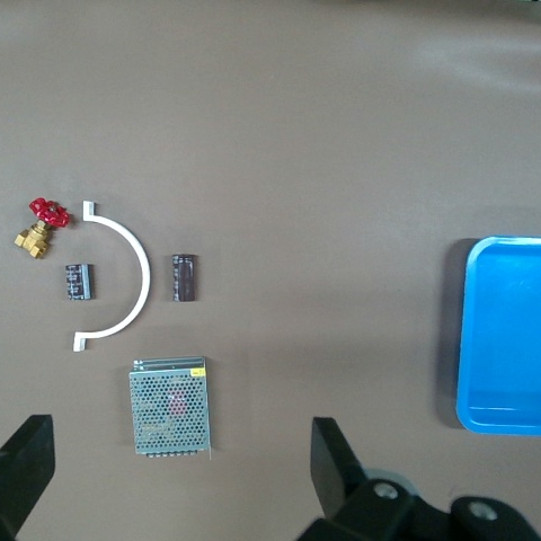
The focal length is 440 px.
Q1. how far left right up down to get on the dark electrolytic capacitor at (182,262)
In cm, please.
A1. Move 2.6 centimetres to the left and 4.4 centimetres up to align with the dark electrolytic capacitor at (182,262).

Q2. Along the viewing direction, how far away is the dark electrolytic capacitor at (182,262), in cm?
A2. It's roughly 56.6 centimetres from the lens.

